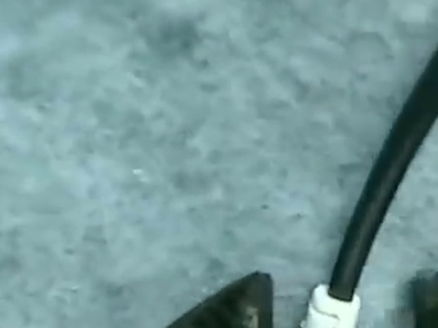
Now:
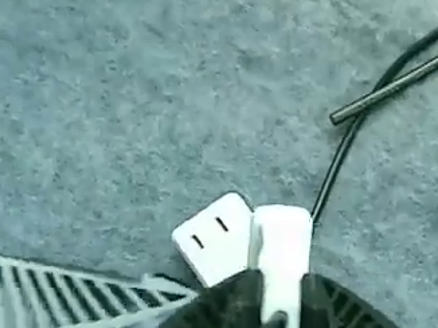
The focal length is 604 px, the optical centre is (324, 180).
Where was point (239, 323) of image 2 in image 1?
on the gripper
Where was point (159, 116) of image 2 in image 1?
out of view
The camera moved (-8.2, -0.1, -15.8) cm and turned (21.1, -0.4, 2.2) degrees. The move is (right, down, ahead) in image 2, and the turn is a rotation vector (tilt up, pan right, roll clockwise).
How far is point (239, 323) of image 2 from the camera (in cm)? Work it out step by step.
Match in image 1: it moves with the camera, so can't triangulate
Depth by eye ≈ 11.3 cm
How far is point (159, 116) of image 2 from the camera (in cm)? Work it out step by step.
Match in image 1: out of view, so can't triangulate
Depth by eye ≈ 25.5 cm
